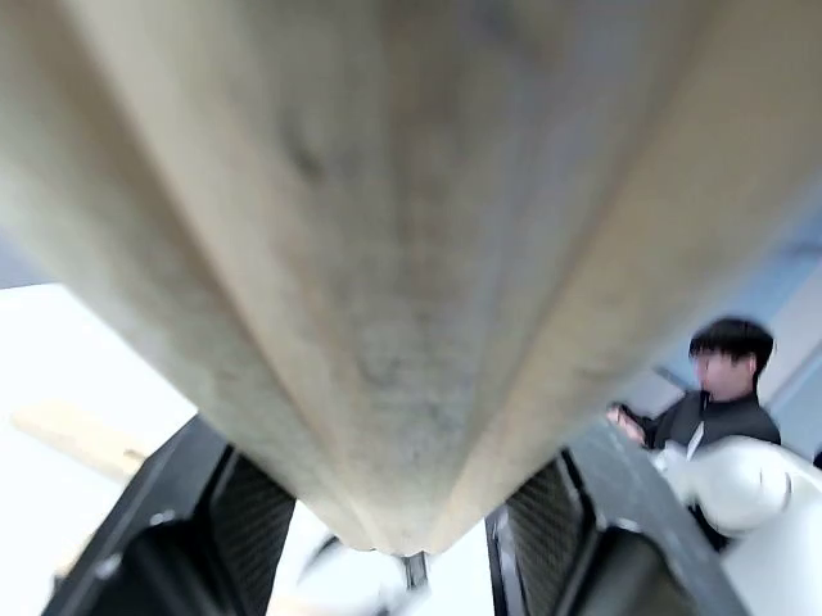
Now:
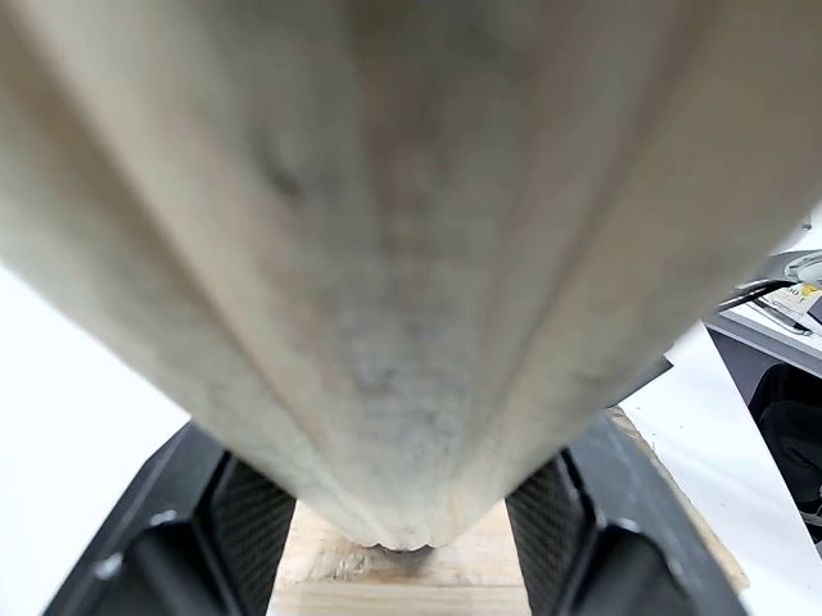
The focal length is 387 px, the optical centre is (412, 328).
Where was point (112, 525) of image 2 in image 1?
on the gripper
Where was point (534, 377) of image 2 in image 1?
moved
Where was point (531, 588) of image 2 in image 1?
on the gripper
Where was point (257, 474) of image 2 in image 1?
on the gripper
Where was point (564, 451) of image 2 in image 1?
on the gripper
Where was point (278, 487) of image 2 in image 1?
on the gripper
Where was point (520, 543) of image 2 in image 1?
on the gripper
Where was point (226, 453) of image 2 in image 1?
on the gripper
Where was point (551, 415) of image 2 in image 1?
on the gripper
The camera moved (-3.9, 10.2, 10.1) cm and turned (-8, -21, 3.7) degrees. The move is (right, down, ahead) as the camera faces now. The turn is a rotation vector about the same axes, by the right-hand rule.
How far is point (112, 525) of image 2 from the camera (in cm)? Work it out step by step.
Match in image 1: it moves with the camera, so can't triangulate
Estimated depth ≈ 5.2 cm
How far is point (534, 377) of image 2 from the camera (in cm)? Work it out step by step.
Match in image 1: it moved, so can't triangulate
Estimated depth ≈ 5.0 cm
